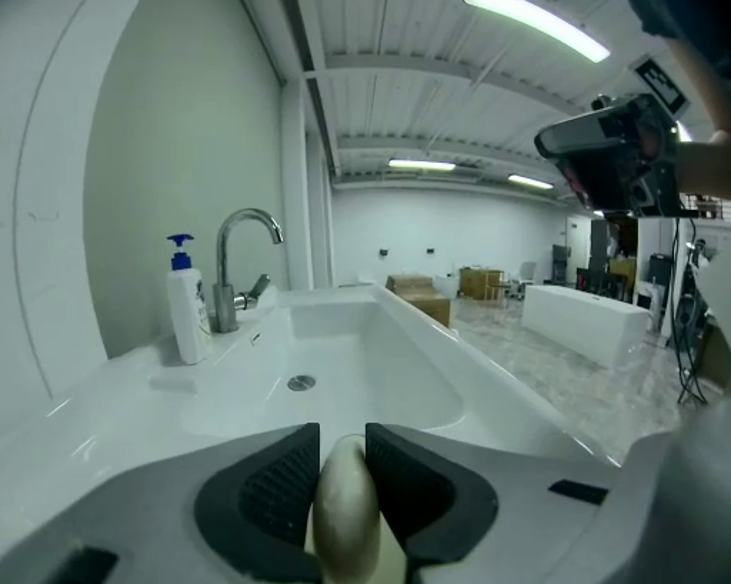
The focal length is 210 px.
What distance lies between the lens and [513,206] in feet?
16.55

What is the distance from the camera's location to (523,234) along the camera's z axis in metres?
5.16

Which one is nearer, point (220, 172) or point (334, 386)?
point (334, 386)

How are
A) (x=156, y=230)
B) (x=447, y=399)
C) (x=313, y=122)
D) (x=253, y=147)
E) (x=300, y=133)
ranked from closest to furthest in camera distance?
(x=447, y=399) → (x=156, y=230) → (x=253, y=147) → (x=300, y=133) → (x=313, y=122)

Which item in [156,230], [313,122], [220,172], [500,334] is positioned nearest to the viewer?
[156,230]

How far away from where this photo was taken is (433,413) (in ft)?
0.88

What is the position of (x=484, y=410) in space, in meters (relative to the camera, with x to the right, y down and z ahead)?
(0.131, 0.122, 0.197)

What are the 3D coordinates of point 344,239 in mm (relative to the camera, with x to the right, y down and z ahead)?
(-475, -1257, 5061)

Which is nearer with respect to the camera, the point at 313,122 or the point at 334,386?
the point at 334,386

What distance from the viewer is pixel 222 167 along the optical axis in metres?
0.74

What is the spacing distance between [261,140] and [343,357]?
1452mm

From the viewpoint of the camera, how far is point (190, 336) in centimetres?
26.0

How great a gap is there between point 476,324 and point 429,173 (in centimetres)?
345.4

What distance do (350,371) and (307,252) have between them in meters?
1.50

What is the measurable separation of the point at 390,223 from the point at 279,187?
3782 millimetres

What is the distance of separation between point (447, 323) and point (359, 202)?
3621 millimetres

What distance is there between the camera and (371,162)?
4125 mm

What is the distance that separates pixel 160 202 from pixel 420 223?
17.071 feet

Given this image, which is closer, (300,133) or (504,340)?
(300,133)

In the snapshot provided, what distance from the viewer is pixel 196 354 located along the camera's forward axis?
0.26 metres

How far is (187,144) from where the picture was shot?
509 mm

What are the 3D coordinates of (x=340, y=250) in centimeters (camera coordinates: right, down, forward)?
(-58.2, -99.2, 509.3)

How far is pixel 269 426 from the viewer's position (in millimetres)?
318
